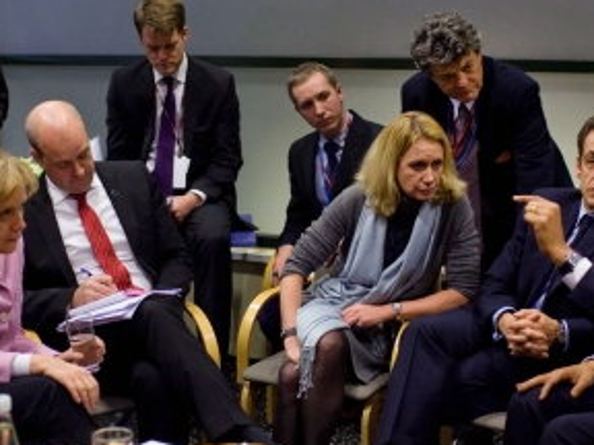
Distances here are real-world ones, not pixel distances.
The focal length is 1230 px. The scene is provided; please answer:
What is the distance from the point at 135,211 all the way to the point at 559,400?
1.59m

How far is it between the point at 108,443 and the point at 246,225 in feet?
9.77

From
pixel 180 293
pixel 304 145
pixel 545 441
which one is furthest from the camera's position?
pixel 304 145

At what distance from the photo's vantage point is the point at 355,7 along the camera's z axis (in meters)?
5.30

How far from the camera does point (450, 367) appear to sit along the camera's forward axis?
12.3ft

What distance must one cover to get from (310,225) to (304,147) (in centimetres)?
44

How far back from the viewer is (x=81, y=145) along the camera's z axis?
398 cm

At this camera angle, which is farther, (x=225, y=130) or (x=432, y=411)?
(x=225, y=130)

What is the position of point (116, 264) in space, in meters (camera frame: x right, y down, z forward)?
(-0.60, 0.14, 4.06)

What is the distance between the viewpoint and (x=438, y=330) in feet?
12.4

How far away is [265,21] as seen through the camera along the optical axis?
5.51 m

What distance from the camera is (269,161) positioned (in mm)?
5599

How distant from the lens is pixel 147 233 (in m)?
4.20

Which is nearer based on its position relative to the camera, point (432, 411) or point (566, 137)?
point (432, 411)

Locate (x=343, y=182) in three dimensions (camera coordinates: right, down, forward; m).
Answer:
(0.17, -0.15, 4.65)

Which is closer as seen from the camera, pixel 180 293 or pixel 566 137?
pixel 180 293

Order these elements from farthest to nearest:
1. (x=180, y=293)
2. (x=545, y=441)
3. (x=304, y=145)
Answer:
(x=304, y=145), (x=180, y=293), (x=545, y=441)

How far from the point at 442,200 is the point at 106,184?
1136 mm

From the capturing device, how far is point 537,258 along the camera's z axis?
148 inches

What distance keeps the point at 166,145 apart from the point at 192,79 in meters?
0.29

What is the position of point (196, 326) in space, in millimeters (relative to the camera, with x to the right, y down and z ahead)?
(-331, 345, 4055)

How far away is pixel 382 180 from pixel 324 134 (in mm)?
732

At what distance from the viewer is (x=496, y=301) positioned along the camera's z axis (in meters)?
3.81
